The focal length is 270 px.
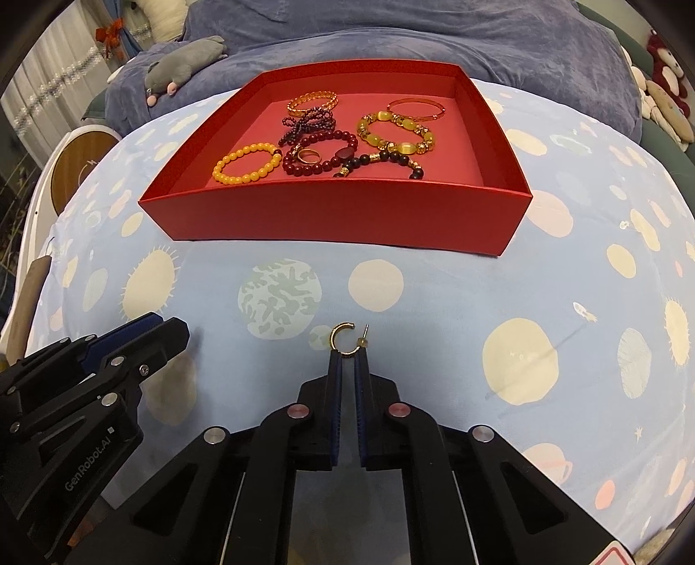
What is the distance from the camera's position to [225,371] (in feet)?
0.43

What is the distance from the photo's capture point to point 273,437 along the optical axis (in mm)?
66

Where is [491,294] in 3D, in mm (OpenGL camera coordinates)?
(78, -1, -133)

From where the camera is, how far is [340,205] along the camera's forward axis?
128 mm

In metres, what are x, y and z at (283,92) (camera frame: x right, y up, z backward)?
(-0.083, 0.255, -0.266)

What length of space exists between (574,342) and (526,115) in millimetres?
288

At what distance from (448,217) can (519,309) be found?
64 millimetres

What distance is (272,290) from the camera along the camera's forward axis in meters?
0.15

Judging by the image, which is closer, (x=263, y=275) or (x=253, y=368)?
(x=253, y=368)

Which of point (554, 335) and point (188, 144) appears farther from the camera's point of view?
point (188, 144)

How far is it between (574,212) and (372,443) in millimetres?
219

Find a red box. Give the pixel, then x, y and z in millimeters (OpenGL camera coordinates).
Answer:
[339,221], at (-5, 38, -140)

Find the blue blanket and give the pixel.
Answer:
(391, 39)

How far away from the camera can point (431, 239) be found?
14.1 centimetres

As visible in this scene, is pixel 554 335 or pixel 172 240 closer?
pixel 554 335

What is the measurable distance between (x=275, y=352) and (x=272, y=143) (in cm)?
20.3

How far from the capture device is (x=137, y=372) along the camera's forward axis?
83 millimetres

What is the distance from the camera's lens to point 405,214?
0.415 ft

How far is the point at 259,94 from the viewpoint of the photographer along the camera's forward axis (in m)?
0.25
